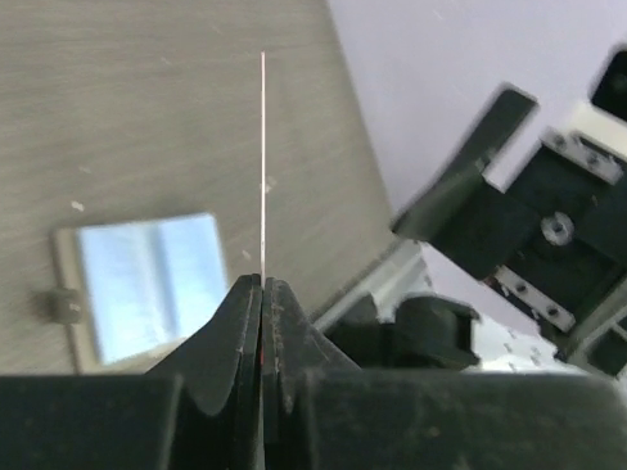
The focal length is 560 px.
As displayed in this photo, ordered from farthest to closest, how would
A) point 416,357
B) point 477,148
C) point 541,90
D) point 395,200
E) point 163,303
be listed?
1. point 395,200
2. point 541,90
3. point 416,357
4. point 163,303
5. point 477,148

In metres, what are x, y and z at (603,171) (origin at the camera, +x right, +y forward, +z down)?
(0.152, 0.304, -0.034)

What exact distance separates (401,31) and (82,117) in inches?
20.62

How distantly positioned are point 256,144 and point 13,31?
26.7 centimetres

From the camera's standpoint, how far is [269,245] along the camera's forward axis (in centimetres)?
57.0

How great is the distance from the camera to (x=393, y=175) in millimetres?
852

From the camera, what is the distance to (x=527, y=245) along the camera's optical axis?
0.316 meters

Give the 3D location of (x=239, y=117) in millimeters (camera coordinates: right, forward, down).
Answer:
(-77, 566, -122)

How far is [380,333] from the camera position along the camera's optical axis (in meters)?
0.593

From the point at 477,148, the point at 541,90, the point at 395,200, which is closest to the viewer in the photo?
the point at 477,148

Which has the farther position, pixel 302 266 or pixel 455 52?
pixel 455 52

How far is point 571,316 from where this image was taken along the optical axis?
0.299 metres

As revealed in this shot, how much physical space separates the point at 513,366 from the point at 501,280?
0.874 feet

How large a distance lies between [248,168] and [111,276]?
0.712 ft

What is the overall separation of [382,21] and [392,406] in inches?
32.49

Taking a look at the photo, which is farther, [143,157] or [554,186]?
[143,157]

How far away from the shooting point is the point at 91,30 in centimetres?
42.2

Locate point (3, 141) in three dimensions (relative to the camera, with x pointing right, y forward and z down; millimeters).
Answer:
(-203, 344, -61)

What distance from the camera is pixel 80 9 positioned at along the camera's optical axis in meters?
0.415

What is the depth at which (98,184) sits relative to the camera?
403 mm

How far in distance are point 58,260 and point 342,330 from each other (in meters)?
0.339

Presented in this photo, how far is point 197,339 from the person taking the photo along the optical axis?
0.096 metres

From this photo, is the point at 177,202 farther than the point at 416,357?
No
